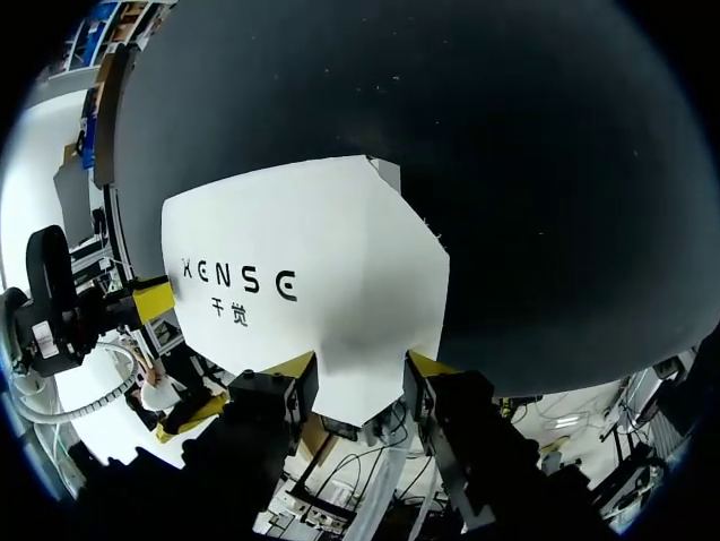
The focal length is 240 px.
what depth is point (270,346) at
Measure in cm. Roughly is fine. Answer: 13 centimeters
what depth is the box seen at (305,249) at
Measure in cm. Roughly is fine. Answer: 11 centimeters
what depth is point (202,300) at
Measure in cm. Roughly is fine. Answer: 16 centimeters
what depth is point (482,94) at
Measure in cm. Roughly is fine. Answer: 9 centimeters
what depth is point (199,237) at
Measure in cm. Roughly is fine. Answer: 14 centimeters
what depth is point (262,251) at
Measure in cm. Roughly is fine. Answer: 12 centimeters
